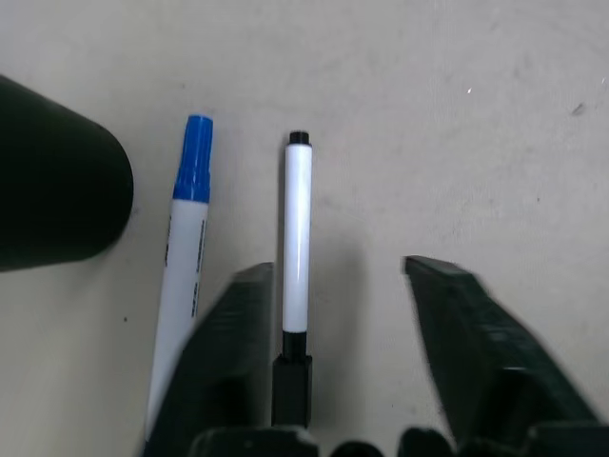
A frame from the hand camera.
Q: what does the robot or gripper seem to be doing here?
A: reaching to pick up a marker
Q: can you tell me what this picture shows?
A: a dark gripper is open over a pale surface with two white markers on it, one with a blue cap and one with black ends, and a dark rounded object sits at the left edge.
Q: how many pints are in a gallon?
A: 8 pints
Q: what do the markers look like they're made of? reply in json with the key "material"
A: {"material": "plastic"}
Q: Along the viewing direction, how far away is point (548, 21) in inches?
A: Around 4.9 inches
